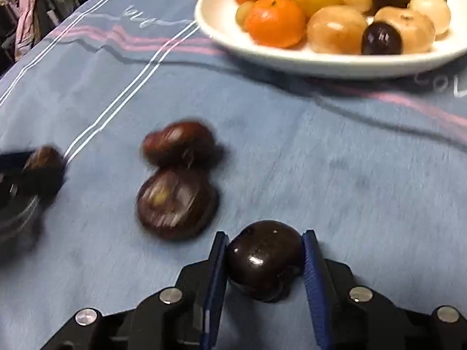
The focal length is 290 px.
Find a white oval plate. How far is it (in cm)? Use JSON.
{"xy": [216, 6], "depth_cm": 24.4}
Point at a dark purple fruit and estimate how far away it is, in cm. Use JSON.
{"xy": [264, 257], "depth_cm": 10.7}
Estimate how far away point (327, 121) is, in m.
0.17
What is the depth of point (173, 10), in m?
0.32
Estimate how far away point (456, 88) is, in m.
0.17
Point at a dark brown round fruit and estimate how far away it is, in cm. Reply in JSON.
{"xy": [176, 201], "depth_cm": 13.6}
